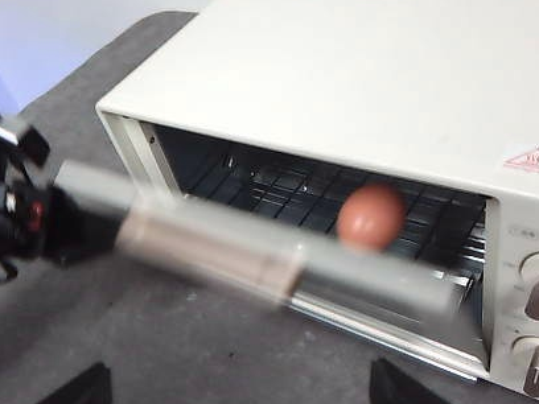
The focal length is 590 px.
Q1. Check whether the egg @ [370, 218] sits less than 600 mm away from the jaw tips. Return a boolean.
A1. true

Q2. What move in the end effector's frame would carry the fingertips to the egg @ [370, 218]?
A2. right by 94 mm / down by 70 mm / forward by 299 mm

